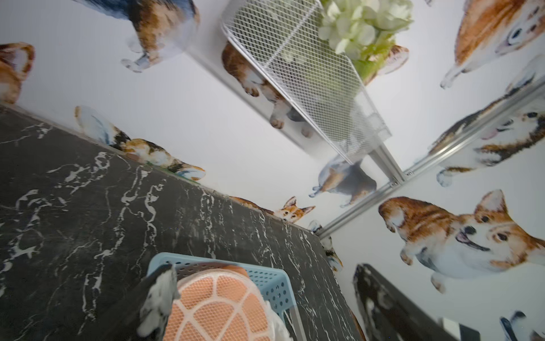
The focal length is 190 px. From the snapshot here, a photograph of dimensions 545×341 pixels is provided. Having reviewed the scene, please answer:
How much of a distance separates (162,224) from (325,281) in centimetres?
60.1

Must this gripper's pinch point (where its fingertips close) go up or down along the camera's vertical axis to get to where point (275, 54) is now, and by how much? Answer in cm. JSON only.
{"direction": "up", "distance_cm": 19.3}

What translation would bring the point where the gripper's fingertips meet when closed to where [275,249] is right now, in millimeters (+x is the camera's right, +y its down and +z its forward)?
(28, 192, 504)

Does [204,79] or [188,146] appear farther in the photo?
[188,146]

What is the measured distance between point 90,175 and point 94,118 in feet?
0.38

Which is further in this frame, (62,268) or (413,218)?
(413,218)

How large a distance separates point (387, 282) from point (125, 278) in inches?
14.29

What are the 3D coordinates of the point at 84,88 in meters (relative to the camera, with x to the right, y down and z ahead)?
(-0.331, -0.133, 0.346)

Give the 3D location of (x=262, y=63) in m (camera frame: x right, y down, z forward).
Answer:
(-0.006, -0.133, 0.262)

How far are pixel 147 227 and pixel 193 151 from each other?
7.64 inches

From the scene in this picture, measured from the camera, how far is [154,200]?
0.41 meters

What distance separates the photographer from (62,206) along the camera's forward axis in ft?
0.95

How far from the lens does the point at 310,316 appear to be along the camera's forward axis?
524 millimetres

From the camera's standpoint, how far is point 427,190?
704mm

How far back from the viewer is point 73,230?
0.929ft

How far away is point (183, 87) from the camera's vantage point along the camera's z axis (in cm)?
38.5

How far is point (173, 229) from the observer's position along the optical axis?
39.7 cm

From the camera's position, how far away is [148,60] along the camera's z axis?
34.2cm

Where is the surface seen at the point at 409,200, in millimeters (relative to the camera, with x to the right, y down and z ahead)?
(550, 122, 732)

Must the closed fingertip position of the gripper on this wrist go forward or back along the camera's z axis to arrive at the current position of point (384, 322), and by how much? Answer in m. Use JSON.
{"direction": "back", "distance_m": 0.020}

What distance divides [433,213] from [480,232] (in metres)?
0.12

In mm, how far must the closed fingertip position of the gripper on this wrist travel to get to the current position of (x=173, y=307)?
228

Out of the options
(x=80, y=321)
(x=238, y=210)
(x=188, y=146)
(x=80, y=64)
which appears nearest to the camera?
(x=80, y=321)

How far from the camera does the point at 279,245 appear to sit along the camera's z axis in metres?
0.63

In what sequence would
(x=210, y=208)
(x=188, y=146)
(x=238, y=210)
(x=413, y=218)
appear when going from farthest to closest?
(x=413, y=218) → (x=238, y=210) → (x=210, y=208) → (x=188, y=146)

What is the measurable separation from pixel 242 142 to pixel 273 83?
0.785 ft

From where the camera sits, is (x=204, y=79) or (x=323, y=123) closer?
(x=323, y=123)
